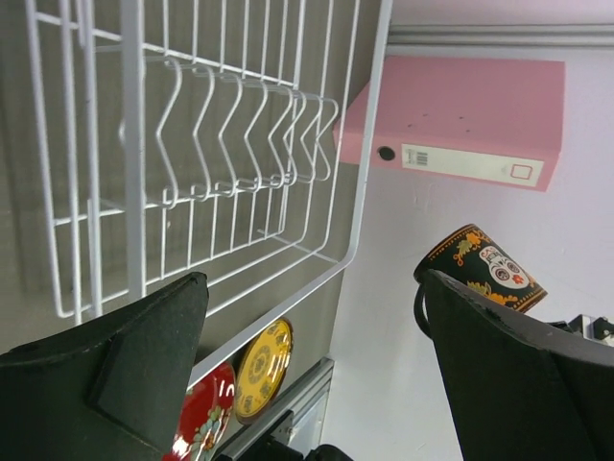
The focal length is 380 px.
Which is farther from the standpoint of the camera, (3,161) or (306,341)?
(306,341)

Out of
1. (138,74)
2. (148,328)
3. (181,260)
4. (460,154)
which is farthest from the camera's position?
(460,154)

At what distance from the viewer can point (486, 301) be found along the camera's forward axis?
10.7cm

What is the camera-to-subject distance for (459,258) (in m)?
0.41

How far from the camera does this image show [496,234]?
70.9 cm

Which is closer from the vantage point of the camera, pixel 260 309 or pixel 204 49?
pixel 204 49

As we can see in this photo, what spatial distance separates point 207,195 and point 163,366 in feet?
0.78

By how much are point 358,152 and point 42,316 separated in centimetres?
47.8

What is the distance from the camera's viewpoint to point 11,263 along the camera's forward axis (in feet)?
0.72

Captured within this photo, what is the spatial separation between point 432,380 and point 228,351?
653 mm

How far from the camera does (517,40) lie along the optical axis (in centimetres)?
66.6

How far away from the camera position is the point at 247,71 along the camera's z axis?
0.36 meters

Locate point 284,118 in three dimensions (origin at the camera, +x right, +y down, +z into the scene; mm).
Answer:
(-33, -137, 456)

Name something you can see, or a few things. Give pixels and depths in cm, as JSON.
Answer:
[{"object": "pink binder", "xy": [460, 107], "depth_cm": 57.2}]

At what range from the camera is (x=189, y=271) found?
362 millimetres

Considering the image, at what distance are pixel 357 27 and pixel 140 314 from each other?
62.2cm

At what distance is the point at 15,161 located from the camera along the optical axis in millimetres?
209

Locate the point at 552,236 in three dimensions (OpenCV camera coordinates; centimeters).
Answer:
(43.6, 1.0, 67.3)
